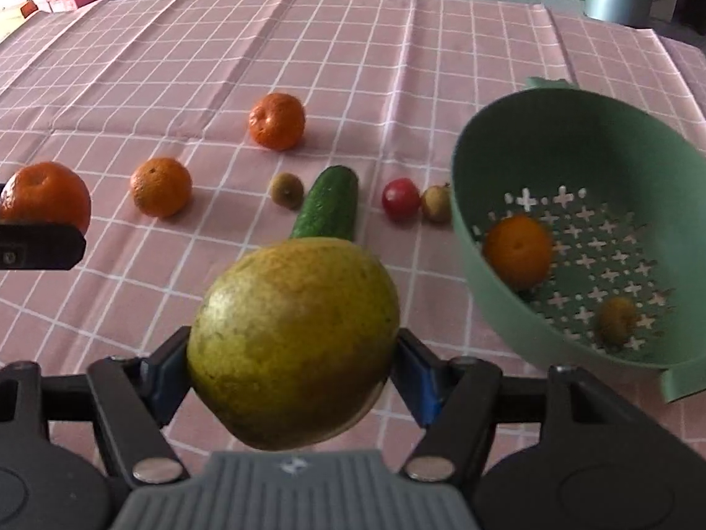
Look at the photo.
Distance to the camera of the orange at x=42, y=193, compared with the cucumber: closer.
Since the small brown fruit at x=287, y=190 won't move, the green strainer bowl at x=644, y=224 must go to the left in the image to meet it.
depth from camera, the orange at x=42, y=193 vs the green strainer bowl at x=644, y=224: closer
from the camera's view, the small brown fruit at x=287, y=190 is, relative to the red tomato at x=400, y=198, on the left.
